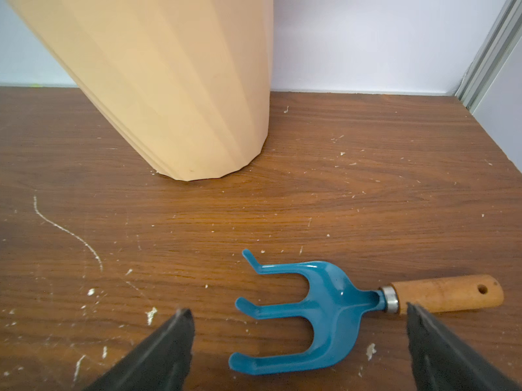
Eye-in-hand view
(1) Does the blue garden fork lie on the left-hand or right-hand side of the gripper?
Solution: Right.
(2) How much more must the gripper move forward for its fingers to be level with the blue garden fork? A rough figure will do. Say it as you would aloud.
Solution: Five centimetres.
